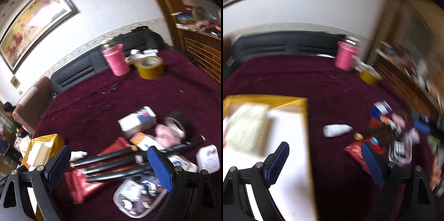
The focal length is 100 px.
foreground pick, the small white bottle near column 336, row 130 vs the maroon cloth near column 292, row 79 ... the small white bottle
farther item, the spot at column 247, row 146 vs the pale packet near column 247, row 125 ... the pale packet near column 247, row 125
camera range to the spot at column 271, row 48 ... 992 millimetres
